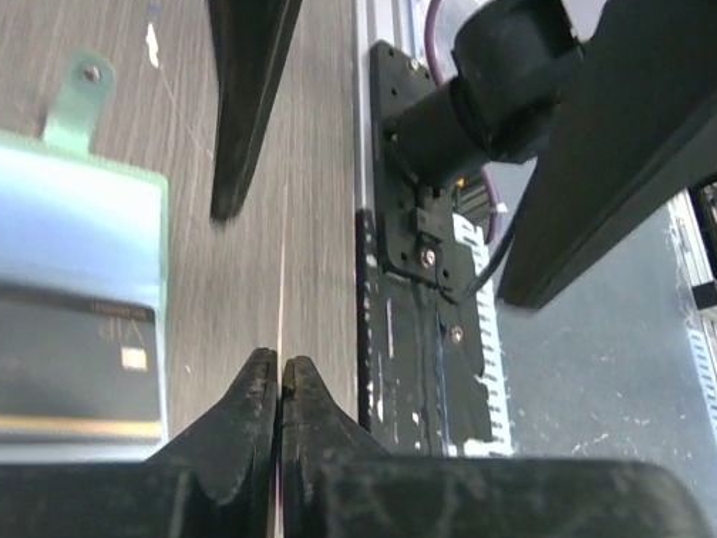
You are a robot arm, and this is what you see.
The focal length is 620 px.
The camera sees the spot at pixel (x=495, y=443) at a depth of 41.5 centimeters.
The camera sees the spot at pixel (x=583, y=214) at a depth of 13.1 centimeters.
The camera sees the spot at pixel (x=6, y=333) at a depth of 21.9 centimeters.
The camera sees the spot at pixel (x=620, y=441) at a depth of 52.3 centimeters.
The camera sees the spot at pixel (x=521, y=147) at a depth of 38.8 centimeters.
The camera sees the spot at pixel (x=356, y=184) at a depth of 42.6 centimeters.
